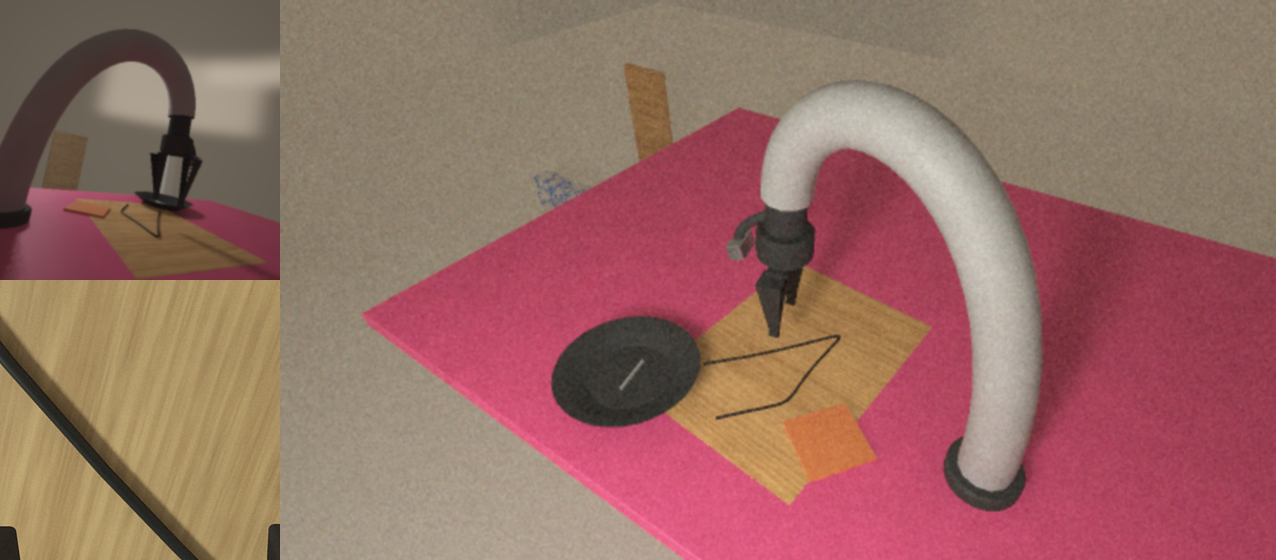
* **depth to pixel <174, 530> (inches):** 6.3
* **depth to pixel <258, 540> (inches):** 6.3
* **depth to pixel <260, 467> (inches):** 5.9
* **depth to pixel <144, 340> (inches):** 5.5
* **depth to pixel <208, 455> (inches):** 5.9
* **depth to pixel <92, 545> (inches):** 6.5
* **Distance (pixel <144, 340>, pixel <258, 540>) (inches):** 3.4
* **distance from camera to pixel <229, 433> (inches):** 5.8
